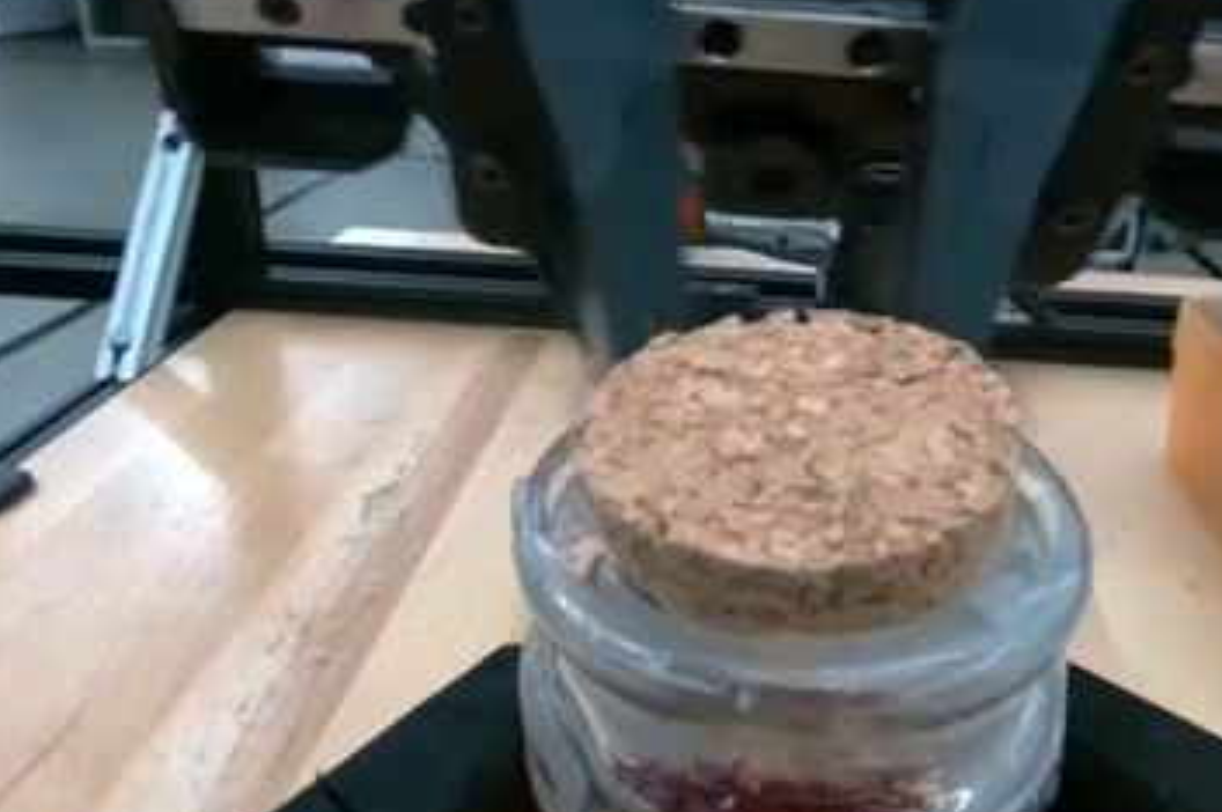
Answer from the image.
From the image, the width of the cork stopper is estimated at 2.8 centimetres.
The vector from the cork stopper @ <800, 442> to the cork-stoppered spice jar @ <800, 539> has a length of 1.0 centimetres.
